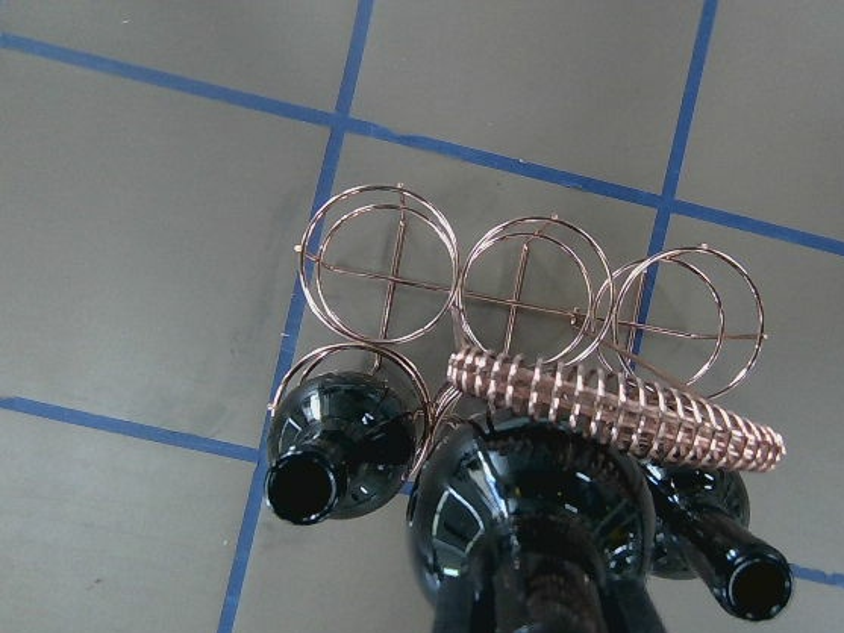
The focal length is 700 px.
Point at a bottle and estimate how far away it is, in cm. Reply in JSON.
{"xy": [341, 430], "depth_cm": 29.1}
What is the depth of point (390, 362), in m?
0.491
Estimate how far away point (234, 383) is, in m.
0.487
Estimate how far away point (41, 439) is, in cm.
48.0
